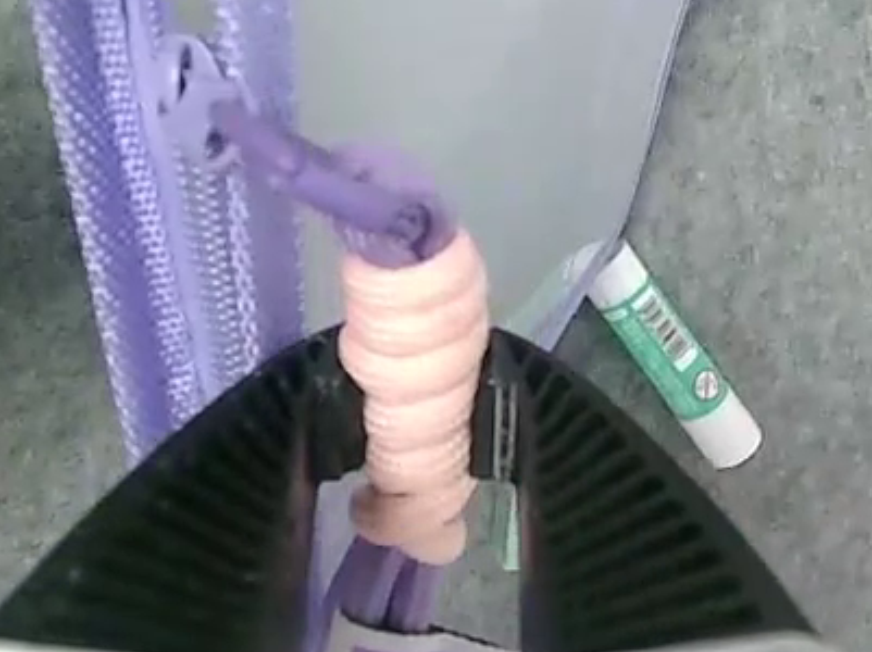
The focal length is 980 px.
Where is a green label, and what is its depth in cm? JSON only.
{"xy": [670, 355], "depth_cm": 31.8}
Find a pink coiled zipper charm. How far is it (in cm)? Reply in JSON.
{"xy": [412, 296], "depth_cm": 11.6}
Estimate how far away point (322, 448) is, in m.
0.12
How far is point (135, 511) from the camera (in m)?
0.09
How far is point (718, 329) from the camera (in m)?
0.34
